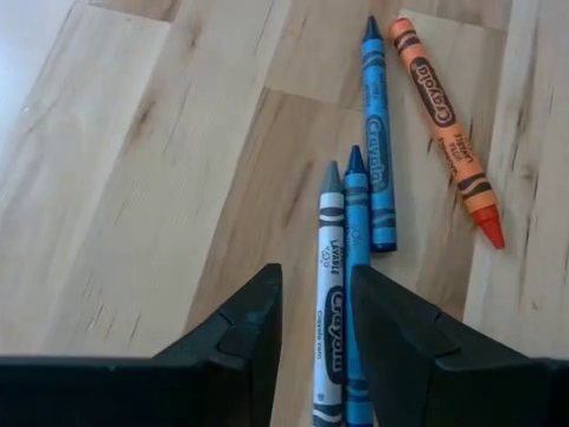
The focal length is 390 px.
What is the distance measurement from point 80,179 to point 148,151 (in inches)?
1.06

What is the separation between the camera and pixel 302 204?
0.448 ft

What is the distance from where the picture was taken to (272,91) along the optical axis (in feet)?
0.48

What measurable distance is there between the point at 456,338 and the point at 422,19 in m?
0.14

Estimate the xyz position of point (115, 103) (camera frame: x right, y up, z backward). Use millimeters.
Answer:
(-65, 42, -148)

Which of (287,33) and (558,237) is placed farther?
(287,33)

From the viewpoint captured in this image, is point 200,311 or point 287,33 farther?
point 287,33

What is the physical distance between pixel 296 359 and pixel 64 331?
7.8cm

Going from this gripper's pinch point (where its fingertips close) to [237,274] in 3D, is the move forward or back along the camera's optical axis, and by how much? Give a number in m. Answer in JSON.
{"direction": "forward", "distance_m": 0.022}

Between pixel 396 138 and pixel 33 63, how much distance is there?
0.15 metres

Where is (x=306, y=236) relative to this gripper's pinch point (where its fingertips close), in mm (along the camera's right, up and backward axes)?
(-3, 12, -24)

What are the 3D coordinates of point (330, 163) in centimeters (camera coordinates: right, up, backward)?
(1.6, 1.8, -13.9)

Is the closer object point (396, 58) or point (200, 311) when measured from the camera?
point (200, 311)

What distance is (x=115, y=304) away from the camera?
129 millimetres

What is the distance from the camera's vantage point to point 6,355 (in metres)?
0.12

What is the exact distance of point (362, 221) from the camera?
5.03 inches

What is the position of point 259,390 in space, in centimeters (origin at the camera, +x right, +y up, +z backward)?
(-0.4, -2.8, -6.1)

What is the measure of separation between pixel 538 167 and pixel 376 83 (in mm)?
67

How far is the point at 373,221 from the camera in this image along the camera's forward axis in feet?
0.42

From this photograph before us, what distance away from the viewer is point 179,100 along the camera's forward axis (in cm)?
14.8

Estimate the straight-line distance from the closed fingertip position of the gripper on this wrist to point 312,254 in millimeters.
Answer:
24

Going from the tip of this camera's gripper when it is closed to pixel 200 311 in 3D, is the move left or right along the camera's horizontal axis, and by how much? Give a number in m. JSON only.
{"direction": "left", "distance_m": 0.038}

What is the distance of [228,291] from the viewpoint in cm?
13.0

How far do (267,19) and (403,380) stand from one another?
14.2 centimetres

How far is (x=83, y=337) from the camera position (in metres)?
0.13
